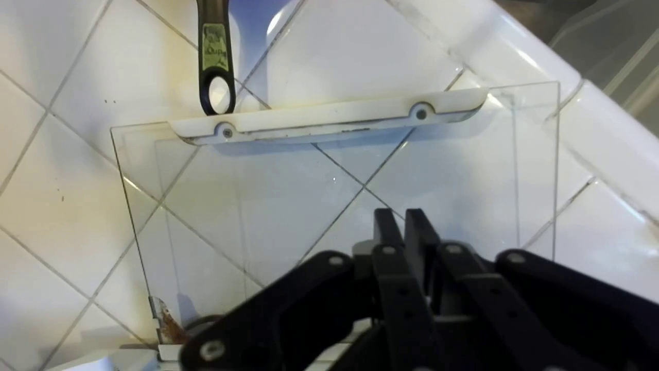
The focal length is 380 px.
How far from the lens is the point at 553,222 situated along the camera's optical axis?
0.806ft

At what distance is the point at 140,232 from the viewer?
0.291 metres

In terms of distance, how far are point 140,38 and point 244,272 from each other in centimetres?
18.2

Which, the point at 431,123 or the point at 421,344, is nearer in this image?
the point at 421,344

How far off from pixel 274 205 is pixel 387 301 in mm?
186

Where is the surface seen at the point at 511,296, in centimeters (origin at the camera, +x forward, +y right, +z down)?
(9.6, 4.5, 2.7)

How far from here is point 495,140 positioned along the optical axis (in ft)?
0.797

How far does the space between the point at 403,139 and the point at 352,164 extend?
0.124 feet

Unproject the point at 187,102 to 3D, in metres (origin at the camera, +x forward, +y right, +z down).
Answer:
(0.268, -0.103, -0.061)

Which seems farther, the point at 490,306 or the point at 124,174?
the point at 124,174

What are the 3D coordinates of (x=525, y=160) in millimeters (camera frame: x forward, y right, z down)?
(242, 124, -18)

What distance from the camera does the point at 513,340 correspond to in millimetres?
78

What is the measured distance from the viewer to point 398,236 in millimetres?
140

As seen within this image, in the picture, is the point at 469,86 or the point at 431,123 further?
the point at 469,86

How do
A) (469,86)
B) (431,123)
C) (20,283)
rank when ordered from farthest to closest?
(20,283)
(469,86)
(431,123)

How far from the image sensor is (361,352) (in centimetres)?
8.6

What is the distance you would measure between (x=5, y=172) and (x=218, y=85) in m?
0.195

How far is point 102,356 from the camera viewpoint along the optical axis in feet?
0.838

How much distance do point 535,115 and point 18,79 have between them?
367 millimetres

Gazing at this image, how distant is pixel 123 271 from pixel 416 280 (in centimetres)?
27.6

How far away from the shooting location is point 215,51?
22.5cm

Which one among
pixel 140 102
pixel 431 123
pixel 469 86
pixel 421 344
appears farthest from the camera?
pixel 140 102

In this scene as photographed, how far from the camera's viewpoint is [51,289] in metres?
0.315
